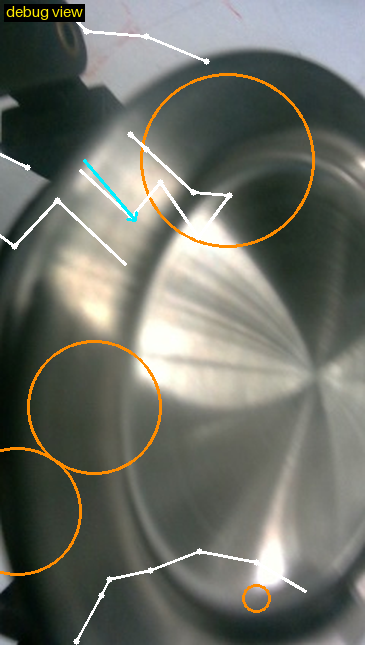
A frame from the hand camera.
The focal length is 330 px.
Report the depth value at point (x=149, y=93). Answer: About 14.2 cm.
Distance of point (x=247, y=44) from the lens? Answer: About 18.8 cm.
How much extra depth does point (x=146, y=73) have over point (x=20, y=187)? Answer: About 5.2 cm.
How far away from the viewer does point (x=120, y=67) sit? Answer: About 14.5 cm.
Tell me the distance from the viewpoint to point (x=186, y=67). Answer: About 16.3 cm.
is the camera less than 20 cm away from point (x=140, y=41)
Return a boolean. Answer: True
